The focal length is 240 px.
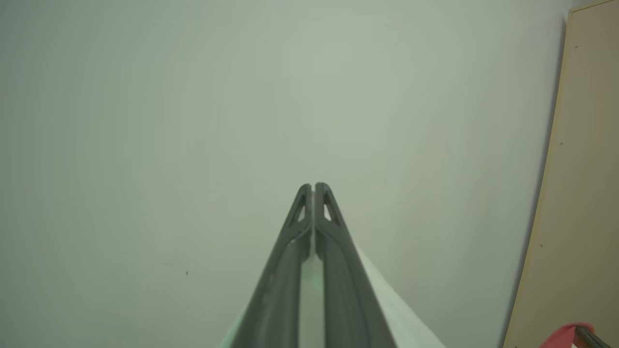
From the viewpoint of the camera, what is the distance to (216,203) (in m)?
0.469

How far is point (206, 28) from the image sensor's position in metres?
0.424

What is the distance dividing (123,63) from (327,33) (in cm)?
38.4

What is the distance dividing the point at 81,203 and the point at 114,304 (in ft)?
0.611

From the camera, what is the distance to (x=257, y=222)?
49.4 centimetres

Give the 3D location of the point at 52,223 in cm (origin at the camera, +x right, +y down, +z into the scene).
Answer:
(-41.4, 6.2, 35.1)

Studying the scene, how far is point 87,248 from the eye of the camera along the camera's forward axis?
37.5 centimetres

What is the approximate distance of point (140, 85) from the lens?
413mm

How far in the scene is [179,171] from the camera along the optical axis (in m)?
0.444

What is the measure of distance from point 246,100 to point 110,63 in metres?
0.242

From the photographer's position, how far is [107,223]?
1.274 feet

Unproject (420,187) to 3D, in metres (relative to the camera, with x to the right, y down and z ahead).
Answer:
(0.259, 0.006, 0.545)

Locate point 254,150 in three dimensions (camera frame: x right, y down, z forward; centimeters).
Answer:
(-11.4, -7.0, 47.3)

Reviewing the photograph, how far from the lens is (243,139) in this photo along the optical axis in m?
0.467

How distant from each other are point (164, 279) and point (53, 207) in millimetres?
214

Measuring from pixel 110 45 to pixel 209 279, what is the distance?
0.471m

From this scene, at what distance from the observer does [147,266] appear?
0.418 meters

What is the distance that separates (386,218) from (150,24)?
609mm
